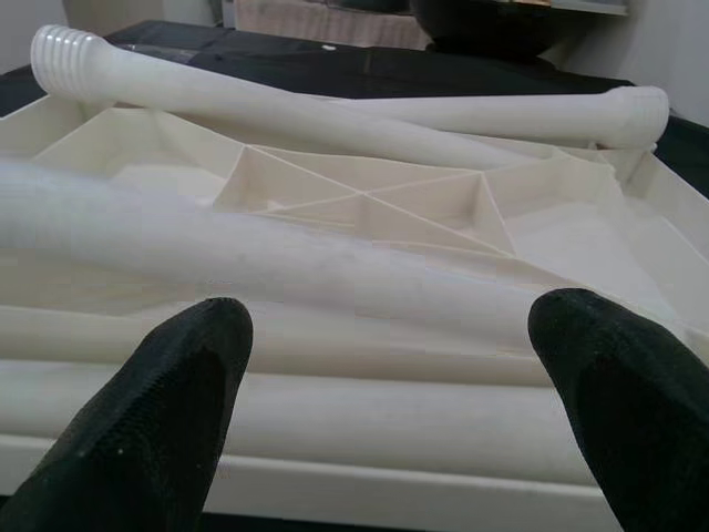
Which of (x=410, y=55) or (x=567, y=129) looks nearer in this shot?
(x=567, y=129)

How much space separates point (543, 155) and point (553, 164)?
1.4cm

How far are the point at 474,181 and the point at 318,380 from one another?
230mm

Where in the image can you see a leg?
(277, 261)

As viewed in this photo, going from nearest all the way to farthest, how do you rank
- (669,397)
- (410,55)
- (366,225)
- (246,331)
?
(669,397)
(246,331)
(366,225)
(410,55)

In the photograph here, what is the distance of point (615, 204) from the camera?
0.360 meters

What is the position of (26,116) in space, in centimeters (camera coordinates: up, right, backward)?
(9.8, -22.3, -30.6)

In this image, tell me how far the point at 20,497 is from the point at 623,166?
17.82 inches

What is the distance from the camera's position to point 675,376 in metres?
0.063

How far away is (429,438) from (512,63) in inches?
31.17

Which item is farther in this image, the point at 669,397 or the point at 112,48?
the point at 112,48

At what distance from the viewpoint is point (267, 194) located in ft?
1.093

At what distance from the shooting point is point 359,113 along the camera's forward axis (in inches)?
14.22

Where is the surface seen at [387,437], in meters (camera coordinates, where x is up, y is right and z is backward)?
(-0.059, 0.011, -0.151)

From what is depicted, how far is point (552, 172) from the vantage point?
372 millimetres

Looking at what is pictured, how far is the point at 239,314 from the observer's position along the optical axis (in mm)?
98

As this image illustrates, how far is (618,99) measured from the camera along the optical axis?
382 millimetres

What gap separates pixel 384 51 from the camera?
790mm
